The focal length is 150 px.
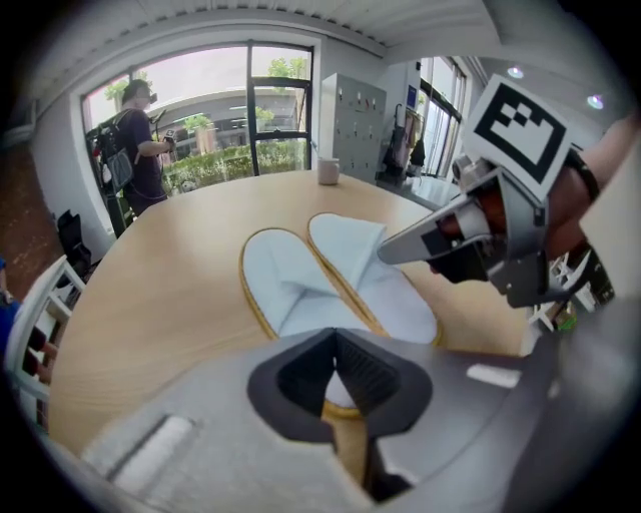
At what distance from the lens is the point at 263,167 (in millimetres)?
2058

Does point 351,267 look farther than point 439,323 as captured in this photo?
Yes

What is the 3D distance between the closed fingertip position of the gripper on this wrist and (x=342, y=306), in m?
0.051

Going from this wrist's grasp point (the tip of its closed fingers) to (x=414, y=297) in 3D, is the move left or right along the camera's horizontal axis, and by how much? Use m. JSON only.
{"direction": "right", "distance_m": 0.102}

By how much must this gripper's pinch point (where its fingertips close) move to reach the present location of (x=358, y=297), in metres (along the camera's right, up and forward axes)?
(0.030, 0.002, 0.059)

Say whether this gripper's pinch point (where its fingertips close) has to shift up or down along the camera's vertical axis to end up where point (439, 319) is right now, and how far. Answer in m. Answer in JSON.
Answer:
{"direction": "down", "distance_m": 0.023}

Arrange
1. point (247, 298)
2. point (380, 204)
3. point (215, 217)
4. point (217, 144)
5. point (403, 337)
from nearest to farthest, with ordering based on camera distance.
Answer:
point (403, 337), point (247, 298), point (215, 217), point (380, 204), point (217, 144)

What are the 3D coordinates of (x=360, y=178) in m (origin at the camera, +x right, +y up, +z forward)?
(0.537, 1.156, 2.168)

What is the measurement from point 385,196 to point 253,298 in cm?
47.3

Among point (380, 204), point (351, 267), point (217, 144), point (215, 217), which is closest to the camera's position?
point (351, 267)

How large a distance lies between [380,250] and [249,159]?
249.9cm

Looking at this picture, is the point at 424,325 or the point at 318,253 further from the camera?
the point at 318,253

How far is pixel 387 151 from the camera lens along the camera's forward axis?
2342 millimetres

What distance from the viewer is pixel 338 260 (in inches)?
8.54

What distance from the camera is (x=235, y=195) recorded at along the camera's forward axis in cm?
44.1

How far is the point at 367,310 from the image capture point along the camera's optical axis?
15.6cm

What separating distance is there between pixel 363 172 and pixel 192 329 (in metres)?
2.510

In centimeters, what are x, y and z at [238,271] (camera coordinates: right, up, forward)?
(-11.9, -2.5, 19.0)

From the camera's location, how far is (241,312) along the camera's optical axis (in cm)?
14.5

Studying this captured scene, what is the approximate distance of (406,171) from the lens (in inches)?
112.60

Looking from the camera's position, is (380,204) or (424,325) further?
(380,204)

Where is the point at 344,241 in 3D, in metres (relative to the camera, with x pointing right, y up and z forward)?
(0.030, 0.018, 0.238)

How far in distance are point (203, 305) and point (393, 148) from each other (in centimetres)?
316.7

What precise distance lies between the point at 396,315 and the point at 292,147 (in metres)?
2.663

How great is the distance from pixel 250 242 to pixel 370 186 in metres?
0.492

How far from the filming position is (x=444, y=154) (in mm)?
3655

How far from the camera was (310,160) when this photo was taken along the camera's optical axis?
227.7cm
